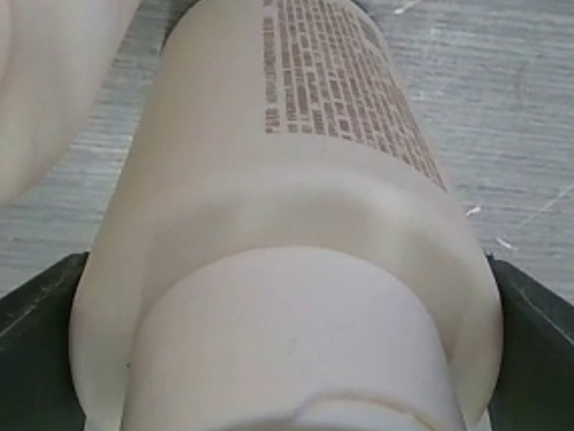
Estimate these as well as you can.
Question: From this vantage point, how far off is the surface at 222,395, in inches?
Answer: 3.3 in.

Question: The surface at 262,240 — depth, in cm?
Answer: 10.6 cm.

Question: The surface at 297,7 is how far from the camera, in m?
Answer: 0.176 m.

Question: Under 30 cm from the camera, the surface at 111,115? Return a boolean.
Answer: True

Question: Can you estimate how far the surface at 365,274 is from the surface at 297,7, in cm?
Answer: 9.2 cm.

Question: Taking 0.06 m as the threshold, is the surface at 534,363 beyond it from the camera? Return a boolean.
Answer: True

